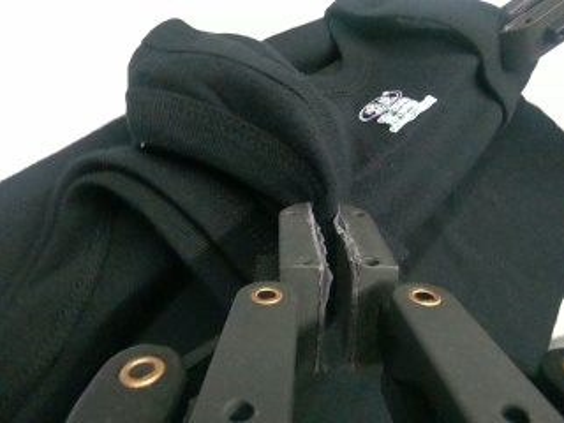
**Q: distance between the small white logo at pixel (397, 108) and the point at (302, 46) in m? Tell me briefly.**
About 0.073 m, straight-line.

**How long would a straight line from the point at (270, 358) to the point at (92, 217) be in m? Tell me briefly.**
0.089 m

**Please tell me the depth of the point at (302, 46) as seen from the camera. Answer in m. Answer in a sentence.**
The camera is 0.208 m from the point at (302, 46).

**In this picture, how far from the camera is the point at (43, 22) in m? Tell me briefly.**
Somewhere near 0.176 m.

